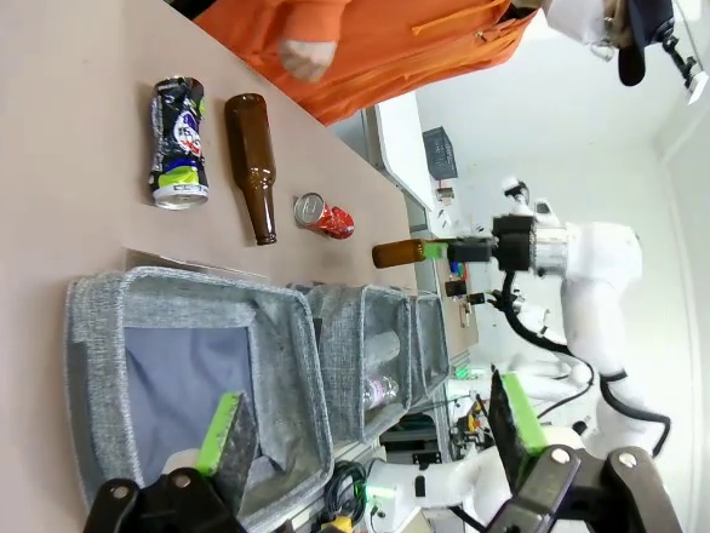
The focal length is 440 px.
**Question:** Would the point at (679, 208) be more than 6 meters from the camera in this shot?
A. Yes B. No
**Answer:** B

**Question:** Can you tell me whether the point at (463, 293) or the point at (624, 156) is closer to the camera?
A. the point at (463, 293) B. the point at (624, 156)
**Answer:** A

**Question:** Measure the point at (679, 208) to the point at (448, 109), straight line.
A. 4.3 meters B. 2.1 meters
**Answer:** B

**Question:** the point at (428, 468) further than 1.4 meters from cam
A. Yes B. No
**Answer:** B

